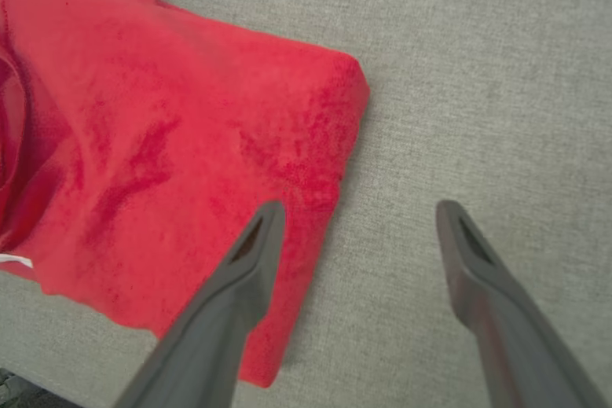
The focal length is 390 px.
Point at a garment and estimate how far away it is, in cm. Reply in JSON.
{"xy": [146, 117], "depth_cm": 16.3}
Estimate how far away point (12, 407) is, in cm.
42.0
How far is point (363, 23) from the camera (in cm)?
19.7
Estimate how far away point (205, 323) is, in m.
0.070
